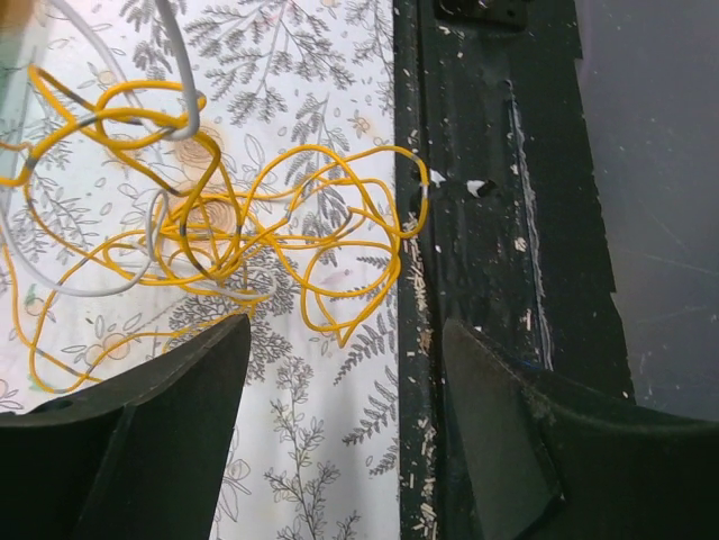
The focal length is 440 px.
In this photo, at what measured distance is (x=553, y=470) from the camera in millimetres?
70

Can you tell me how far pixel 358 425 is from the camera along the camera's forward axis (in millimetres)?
220

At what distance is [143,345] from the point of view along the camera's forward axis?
0.21m

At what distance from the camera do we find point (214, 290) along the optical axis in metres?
0.22

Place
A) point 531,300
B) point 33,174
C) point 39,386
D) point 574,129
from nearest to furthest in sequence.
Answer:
point 39,386 < point 33,174 < point 531,300 < point 574,129

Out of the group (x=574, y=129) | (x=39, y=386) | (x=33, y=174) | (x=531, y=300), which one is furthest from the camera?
(x=574, y=129)

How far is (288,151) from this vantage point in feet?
0.84

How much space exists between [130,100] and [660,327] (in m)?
0.34

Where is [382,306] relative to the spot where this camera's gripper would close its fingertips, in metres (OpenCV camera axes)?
(0.019, 0.000, 0.091)

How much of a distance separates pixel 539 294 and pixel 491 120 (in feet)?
0.40

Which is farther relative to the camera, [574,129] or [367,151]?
[574,129]

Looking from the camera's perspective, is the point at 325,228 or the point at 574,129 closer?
the point at 325,228

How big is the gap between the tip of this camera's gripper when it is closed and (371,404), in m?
0.09

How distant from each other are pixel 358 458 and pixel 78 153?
0.702 feet

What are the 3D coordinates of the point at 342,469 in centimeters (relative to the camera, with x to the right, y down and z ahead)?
(-0.4, 9.5, 21.3)

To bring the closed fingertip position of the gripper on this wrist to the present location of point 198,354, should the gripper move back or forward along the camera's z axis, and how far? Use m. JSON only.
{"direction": "back", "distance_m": 0.045}

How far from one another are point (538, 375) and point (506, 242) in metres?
0.19

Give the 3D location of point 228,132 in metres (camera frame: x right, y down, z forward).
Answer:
(-0.070, -0.081, 0.251)

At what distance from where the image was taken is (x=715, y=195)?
31.3 centimetres

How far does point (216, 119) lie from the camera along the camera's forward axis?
252 mm

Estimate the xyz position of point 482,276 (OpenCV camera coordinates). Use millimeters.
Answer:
(78, 1, 262)

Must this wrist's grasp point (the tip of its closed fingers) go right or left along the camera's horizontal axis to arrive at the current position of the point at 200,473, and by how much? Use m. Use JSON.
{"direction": "left", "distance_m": 0.034}

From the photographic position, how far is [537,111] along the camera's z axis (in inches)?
11.88

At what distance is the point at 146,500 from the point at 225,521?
0.14m

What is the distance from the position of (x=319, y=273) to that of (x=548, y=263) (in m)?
0.14

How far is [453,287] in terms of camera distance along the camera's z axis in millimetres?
258

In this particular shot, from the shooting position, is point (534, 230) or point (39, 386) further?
point (534, 230)
